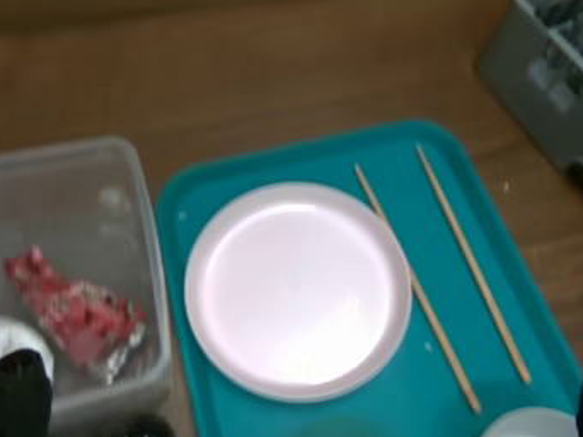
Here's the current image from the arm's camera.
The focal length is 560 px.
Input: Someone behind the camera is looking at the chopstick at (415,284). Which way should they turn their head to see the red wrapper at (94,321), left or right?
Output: left
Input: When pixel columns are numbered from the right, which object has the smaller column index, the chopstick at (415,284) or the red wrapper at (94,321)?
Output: the chopstick
